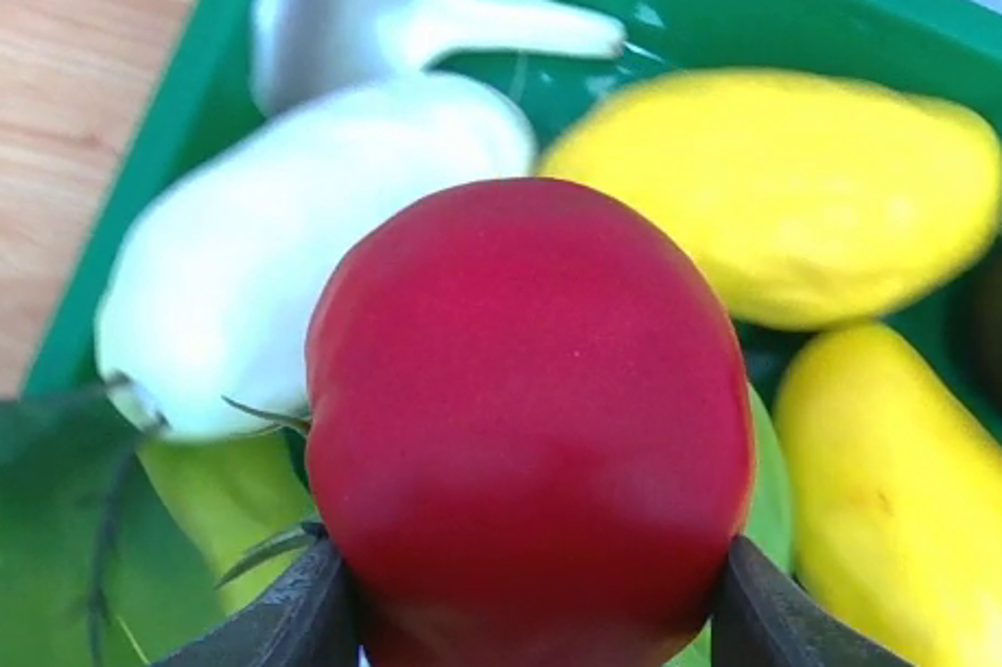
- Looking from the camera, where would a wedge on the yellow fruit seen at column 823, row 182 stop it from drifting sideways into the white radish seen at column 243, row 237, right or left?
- left
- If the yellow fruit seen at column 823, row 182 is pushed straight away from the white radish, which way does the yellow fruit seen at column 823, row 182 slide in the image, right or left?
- right
